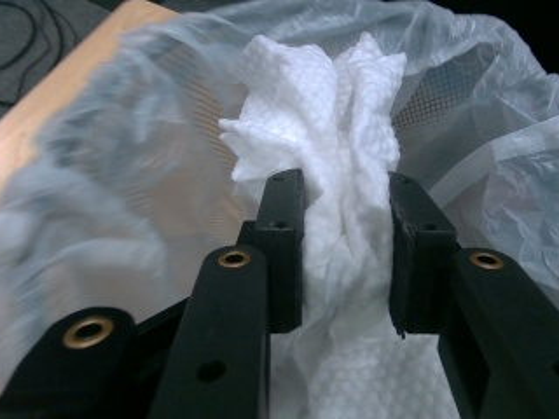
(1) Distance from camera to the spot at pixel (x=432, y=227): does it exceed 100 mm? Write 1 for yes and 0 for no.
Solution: 0
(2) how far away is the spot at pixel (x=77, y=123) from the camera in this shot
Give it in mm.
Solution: Looks like 141 mm.
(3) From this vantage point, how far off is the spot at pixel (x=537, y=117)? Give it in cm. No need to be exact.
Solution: The camera is 17 cm from the spot at pixel (x=537, y=117).
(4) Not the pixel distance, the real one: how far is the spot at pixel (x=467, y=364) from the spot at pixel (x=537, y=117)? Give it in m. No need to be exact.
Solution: Just about 0.15 m.
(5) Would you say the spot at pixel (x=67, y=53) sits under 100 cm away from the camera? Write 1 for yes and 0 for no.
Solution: 0
